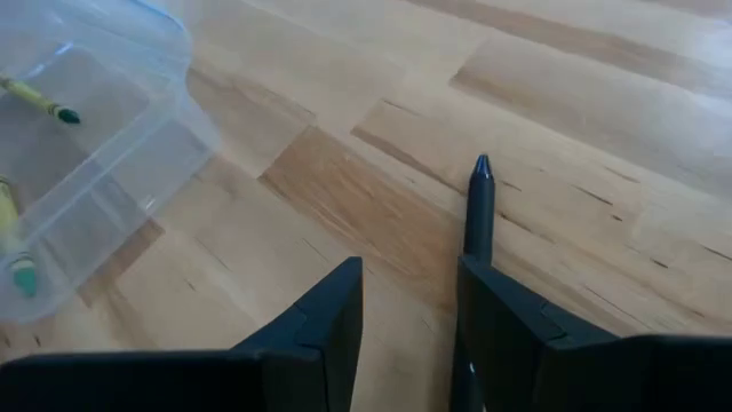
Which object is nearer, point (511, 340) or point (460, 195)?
point (511, 340)

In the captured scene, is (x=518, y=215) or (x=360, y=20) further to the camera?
(x=360, y=20)

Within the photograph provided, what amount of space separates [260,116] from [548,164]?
14.3cm

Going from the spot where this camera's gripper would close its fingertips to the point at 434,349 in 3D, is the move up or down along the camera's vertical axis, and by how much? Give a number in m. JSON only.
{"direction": "down", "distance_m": 0.030}

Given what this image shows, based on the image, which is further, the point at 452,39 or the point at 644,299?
the point at 452,39

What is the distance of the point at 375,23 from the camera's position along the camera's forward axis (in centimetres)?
21.2

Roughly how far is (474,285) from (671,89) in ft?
0.446

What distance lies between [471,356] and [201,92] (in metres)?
0.208

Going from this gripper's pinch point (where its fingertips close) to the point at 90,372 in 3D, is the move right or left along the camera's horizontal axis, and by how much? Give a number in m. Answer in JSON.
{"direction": "left", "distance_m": 0.038}

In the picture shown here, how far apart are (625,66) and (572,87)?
24 mm

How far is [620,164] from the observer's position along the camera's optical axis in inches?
5.59

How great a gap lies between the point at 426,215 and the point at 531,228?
40 millimetres

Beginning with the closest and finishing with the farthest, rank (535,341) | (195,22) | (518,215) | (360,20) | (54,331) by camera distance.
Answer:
(535,341)
(518,215)
(54,331)
(360,20)
(195,22)

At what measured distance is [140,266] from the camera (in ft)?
0.559

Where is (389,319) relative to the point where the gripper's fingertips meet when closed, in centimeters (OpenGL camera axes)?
(-0.5, -2.2, -2.5)

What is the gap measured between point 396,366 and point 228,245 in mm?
90

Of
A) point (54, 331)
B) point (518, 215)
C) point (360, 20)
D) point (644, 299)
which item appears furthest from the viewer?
point (360, 20)

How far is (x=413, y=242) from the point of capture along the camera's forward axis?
146 millimetres

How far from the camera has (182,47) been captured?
9.65 inches

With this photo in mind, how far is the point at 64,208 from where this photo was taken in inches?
7.83

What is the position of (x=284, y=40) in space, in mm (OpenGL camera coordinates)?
(-54, 100, -223)

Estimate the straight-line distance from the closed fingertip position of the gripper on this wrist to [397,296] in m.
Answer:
0.032

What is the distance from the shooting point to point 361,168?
0.168 meters

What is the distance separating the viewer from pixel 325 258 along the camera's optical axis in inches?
5.96

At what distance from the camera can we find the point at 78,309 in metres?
0.167

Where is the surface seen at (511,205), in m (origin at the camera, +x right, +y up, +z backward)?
(0.053, 0.001, -0.144)

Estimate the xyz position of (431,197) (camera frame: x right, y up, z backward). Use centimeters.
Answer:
(2.4, 0.4, -15.4)
